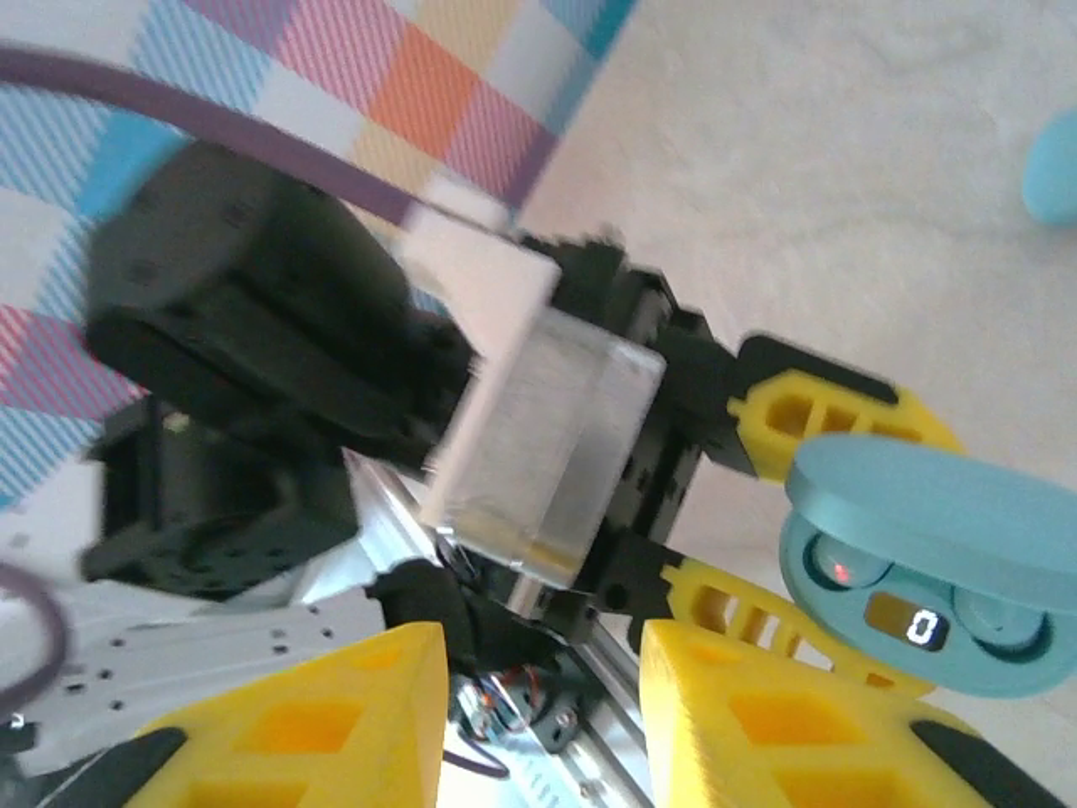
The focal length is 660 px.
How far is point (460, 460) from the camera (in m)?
0.103
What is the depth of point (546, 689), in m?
0.511
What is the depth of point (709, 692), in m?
0.069
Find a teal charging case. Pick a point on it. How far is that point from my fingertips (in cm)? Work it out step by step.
Where the fingertips would meet: at (541, 655), depth ≈ 9.3 cm
Teal charging case: at (933, 556), depth ≈ 11.4 cm
Ahead = object depth − fingertip depth = 11.4 − 9.3 = 2.1 cm
Right of the fingertips ≈ 6.9 cm
Down from the fingertips ≈ -0.9 cm
Straight-line distance = √(ahead² + right² + down²) = √(2.1² + 6.9² + (-0.9)²) = 7.3 cm
